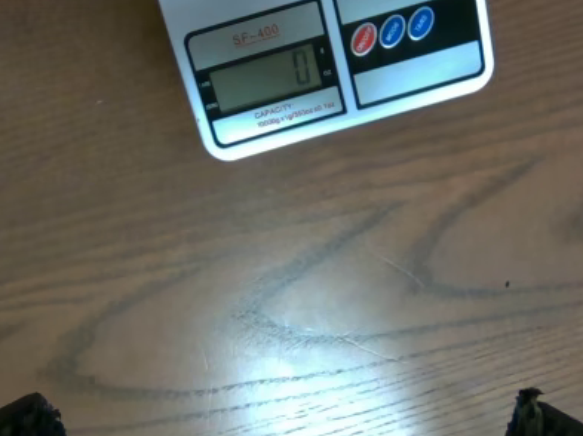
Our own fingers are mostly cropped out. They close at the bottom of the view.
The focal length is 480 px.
Query: How far ahead, along the approach direction, is the TARE button at pixel <395, 24> from the gripper fingers (millimetres)?
Result: 187
Query: The TARE button at pixel <395, 24> is on the left or the right of the end effector?
Result: right
Query: Along the gripper's pointing direction, how far is the fingertip plane from the scale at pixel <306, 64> (millimetres)?
Result: 181
Query: Ignoring left-right and up-down, how far ahead of the fingers along the tool axis is the red button at pixel <365, 34> (millimetres)?
Result: 186
Query: to point at the red button at pixel <365, 34> how must the gripper move in left right and up down
Report lengths in millimetres. Positive means right and up.
Result: [38, 68]
Query: to point at the scale how must the gripper move in left right and up down
Report lengths in millimetres. Count right and up as positive.
Result: [9, 55]
